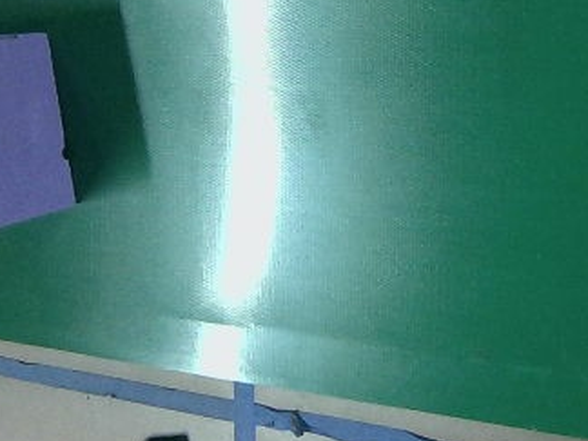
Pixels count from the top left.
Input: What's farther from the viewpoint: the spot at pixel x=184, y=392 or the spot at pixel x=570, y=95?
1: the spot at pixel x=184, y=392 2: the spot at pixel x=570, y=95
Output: 1
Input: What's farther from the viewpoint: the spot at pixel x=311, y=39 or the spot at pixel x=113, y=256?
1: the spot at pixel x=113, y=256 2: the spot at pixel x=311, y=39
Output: 1
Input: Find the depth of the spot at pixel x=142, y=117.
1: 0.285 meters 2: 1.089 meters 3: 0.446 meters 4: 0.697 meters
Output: 1
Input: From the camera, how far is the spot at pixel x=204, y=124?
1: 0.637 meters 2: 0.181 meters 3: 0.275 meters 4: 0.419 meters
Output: 3
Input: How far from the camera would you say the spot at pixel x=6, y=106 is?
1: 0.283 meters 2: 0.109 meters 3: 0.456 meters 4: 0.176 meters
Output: 1
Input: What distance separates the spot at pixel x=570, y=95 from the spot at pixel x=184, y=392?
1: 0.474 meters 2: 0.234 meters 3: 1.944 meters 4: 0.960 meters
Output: 2
